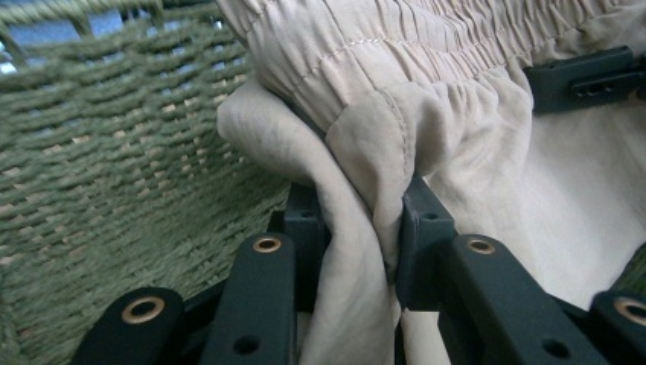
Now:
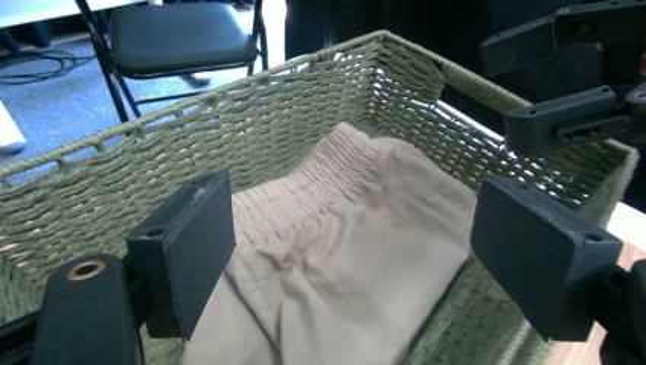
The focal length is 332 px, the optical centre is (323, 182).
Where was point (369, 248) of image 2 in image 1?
hidden
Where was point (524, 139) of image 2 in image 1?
moved
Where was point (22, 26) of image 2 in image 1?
out of view
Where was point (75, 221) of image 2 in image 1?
[39, 156]
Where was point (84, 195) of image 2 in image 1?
[55, 113]
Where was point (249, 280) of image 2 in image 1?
hidden
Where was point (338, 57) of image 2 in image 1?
out of view
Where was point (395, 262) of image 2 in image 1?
hidden
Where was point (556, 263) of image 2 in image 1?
on the gripper
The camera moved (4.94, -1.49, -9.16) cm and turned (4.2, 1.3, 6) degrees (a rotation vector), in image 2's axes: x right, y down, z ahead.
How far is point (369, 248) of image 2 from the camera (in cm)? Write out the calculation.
In image 1: hidden, so can't triangulate
Estimated depth: about 28.5 cm
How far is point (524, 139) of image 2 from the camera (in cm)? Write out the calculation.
In image 1: it moved, so can't triangulate
Estimated depth: about 14.9 cm
